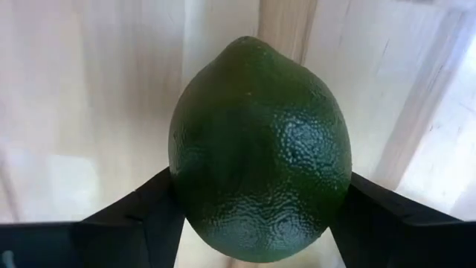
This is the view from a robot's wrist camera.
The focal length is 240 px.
- Tell me if the green fruit at pixel x=260, y=145 is wider than 0.04m.
A: No
B: Yes
- B: Yes
- What distance is the green fruit at pixel x=260, y=145 from the camera at?
A: 0.10m
B: 0.04m
C: 0.16m
D: 0.07m
- D: 0.07m
